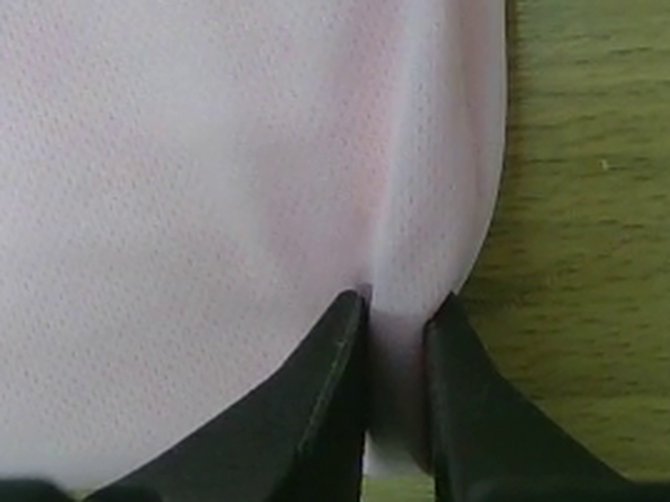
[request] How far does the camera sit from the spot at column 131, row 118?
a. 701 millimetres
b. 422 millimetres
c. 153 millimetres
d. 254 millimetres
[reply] c. 153 millimetres
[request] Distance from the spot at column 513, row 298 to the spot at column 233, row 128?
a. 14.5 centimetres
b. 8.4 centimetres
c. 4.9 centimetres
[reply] c. 4.9 centimetres
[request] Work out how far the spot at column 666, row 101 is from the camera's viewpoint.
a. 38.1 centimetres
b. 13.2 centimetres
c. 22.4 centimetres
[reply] b. 13.2 centimetres
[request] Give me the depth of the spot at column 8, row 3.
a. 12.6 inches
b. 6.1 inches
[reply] b. 6.1 inches
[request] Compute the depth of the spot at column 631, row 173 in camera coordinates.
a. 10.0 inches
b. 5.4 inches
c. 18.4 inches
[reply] b. 5.4 inches
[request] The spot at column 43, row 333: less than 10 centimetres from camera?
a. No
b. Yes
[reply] a. No
